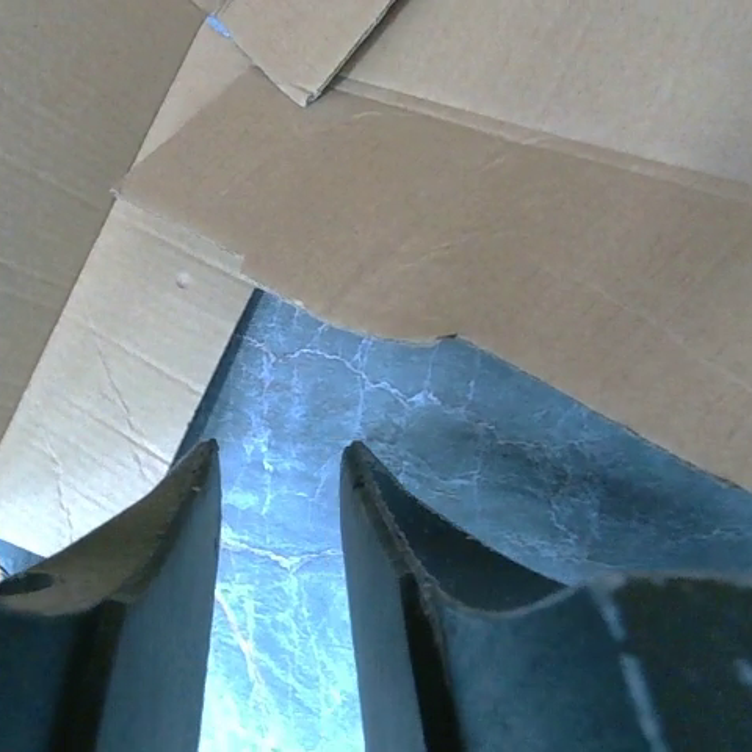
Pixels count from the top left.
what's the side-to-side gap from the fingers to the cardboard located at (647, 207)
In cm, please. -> 7.4 centimetres right.
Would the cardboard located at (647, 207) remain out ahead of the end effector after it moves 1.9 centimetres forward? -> Yes.
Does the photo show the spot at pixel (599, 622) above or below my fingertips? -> Below.
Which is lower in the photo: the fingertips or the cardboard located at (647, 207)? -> The fingertips.
